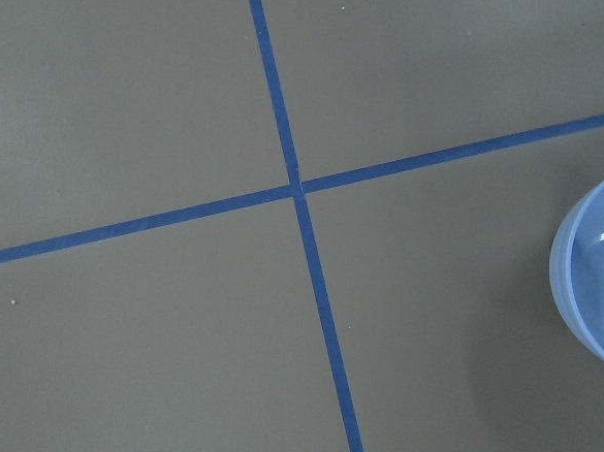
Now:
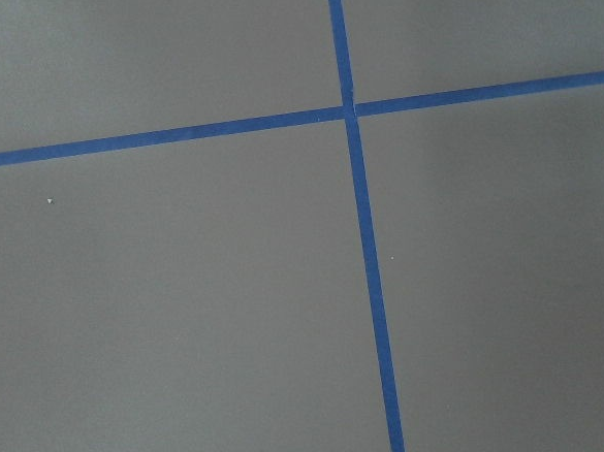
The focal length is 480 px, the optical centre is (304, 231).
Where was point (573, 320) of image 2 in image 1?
[530, 371]
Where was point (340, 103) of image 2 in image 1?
[287, 182]
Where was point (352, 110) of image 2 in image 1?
[299, 188]
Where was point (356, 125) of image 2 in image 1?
[304, 201]
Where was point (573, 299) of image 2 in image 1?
[528, 351]
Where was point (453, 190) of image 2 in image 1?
[402, 255]
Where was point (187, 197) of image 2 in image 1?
[147, 286]
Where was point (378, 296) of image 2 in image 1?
[340, 366]
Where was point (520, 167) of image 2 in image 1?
[464, 228]
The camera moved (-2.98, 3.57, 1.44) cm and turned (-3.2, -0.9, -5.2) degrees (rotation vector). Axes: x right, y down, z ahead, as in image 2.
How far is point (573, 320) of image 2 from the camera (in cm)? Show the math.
In image 1: (530, 371)
Lens distortion: small
Corrected for the turn = (530, 371) rotated by (3.2, 0.9, 5.2) degrees = (523, 363)
Parallax in x = 523 - 573 = -50 px
Pixels from centre = 523 - 304 = 219 px
Depth = (focal length * move right - pixels from centre * move ahead) / parallax = (480 * (-2.98) - 219 * 1.44) / (-50) = (-1430.4 - 315.36) / (-50) = -1745.76 / (-50) = 34.9 cm
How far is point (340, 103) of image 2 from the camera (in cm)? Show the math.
In image 1: (287, 182)
Lens distortion: small
Corrected for the turn = (287, 182) rotated by (3.2, 0.9, 5.2) degrees = (300, 154)
Parallax in y = 154 - 103 = 51 px
Pixels from centre = 154 - 231 = -77 px
Depth = (focal length * move down - pixels from centre * move ahead) / parallax = (480 * 3.57 - (-77) * 1.44) / 51 = (1713.6 - (-110.88)) / 51 = 1824.48 / 51 = 35.8 cm
